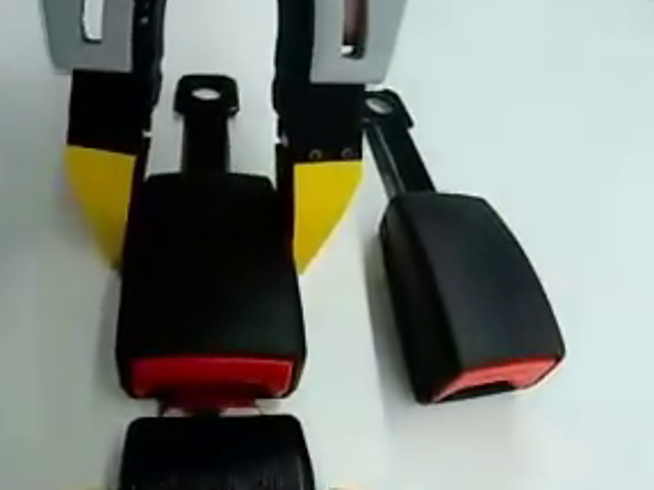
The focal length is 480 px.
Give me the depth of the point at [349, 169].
14.4cm

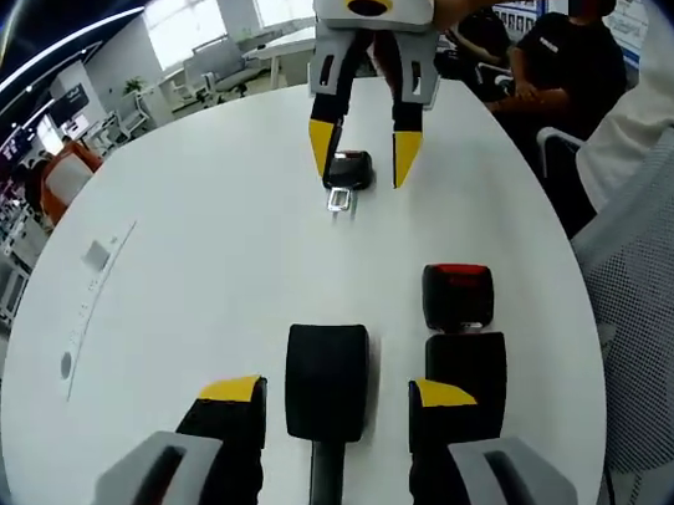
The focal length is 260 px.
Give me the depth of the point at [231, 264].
23.7cm

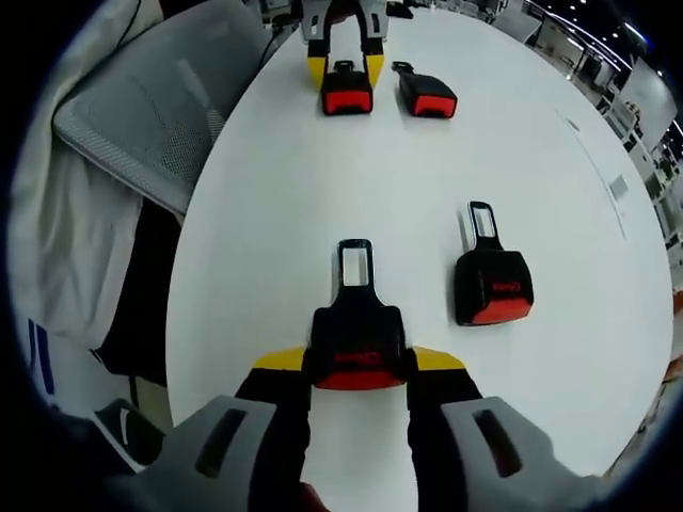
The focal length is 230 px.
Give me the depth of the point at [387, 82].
23.6cm

